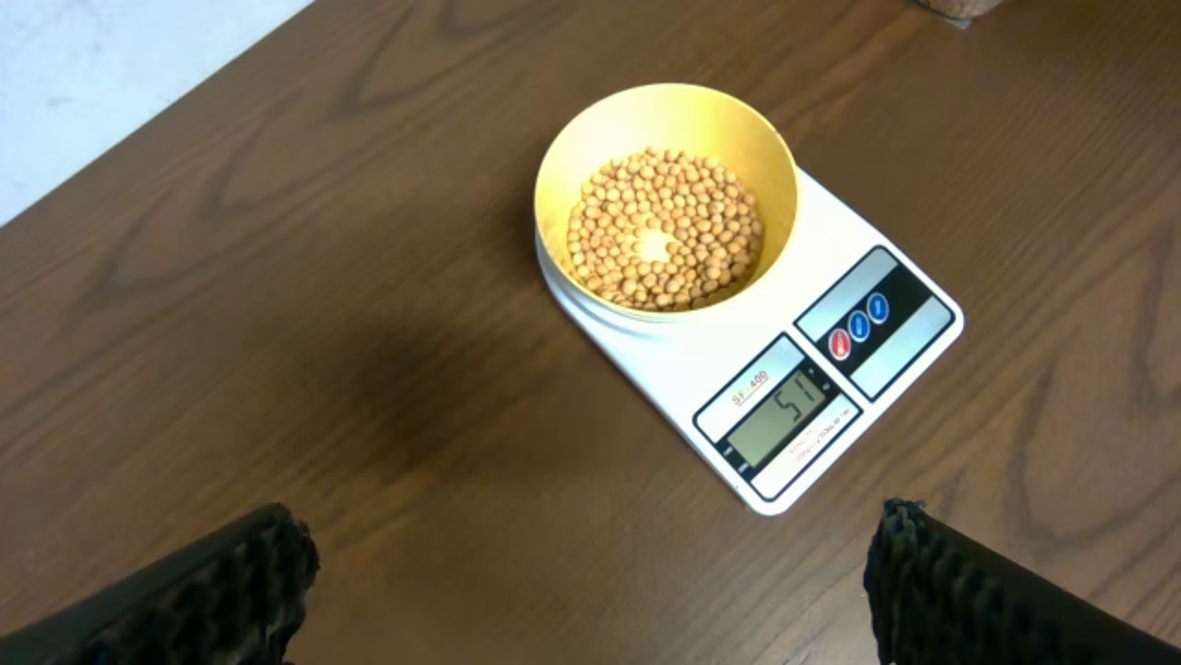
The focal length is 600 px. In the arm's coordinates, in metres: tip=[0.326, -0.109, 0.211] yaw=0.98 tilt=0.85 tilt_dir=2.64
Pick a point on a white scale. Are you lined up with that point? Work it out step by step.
White scale: pixel (772, 381)
Where the gripper would land if lowered vertically: (635, 566)
Error right in the image ≈ 0.070 m
Error up in the image ≈ 0.087 m
Image right, in the arm's axes = (cos(yaw), sin(yaw)) = (cos(0.98), sin(0.98)) = (0.557, 0.830)
Image up, in the arm's axes = (-sin(yaw), cos(yaw)) = (-0.830, 0.557)
Move = error right × image right + error up × image up = 0.070 × (0.557, 0.830) + 0.087 × (-0.830, 0.557) = (-0.033, 0.107) m
Target = tip + move = (0.326, -0.109) + (-0.033, 0.107) = (0.293, -0.002) m
Length of the move = √((-0.033)² + 0.107²) = 0.112 m
Lined up (within 0.02 m)? 0.112 ≥ 0.02, so no
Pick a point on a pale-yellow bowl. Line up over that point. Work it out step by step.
Pale-yellow bowl: pixel (674, 117)
Where the gripper would land if lowered vertically: (635, 566)
Error right in the image ≈ 0.026 m
Error up in the image ≈ 0.215 m
Image right, in the arm's axes = (cos(yaw), sin(yaw)) = (cos(0.98), sin(0.98)) = (0.557, 0.830)
Image up, in the arm's axes = (-sin(yaw), cos(yaw)) = (-0.830, 0.557)
Move = error right × image right + error up × image up = 0.026 × (0.557, 0.830) + 0.215 × (-0.830, 0.557) = (-0.164, 0.141) m
Target = tip + move = (0.326, -0.109) + (-0.164, 0.141) = (0.162, 0.032) m
Length of the move = √((-0.164)² + 0.141²) = 0.216 m
Lined up already (within 0.02 m)? 0.216 ≥ 0.02, so no
